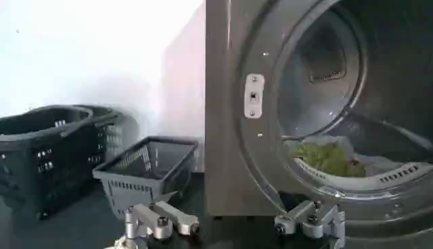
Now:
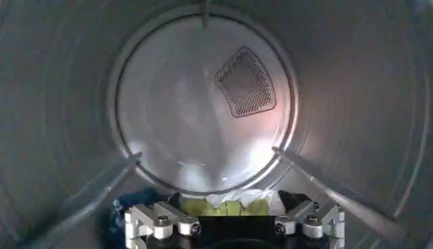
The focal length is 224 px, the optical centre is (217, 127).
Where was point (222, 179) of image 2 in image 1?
[295, 129]
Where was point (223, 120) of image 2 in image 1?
[303, 85]
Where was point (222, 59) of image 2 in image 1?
[308, 38]
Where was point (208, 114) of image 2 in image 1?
[293, 80]
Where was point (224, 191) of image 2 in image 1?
[300, 136]
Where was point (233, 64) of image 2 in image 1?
[316, 43]
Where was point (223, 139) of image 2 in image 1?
[302, 99]
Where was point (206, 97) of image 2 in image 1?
[293, 67]
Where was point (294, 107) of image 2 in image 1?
[360, 77]
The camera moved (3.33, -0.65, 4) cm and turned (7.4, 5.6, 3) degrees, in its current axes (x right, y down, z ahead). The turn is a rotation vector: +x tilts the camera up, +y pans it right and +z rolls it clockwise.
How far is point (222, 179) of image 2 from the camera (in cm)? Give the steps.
Match in image 1: (295, 129)
Lens distortion: small
Corrected for the turn = (295, 129) rotated by (-7.4, -5.6, -3) degrees = (272, 154)
Shift in x = 272 - 222 = 50 px
Pixels from centre = 272 - 217 = 55 px
Depth = (focal length · move right - pixels from centre · move ahead) / shift = (224 · 3.33 - 55 · 4) / 50 = (745.92 - 220) / 50 = 525.92 / 50 = 10.5 cm
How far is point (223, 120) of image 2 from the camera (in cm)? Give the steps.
Match in image 1: (303, 85)
Lens distortion: small
Corrected for the turn = (303, 85) rotated by (-7.4, -5.6, -3) degrees = (276, 112)
Shift in x = 276 - 223 = 53 px
Pixels from centre = 276 - 217 = 59 px
Depth = (focal length · move right - pixels from centre · move ahead) / shift = (224 · 3.33 - 59 · 4) / 53 = (745.92 - 236) / 53 = 509.92 / 53 = 9.6 cm
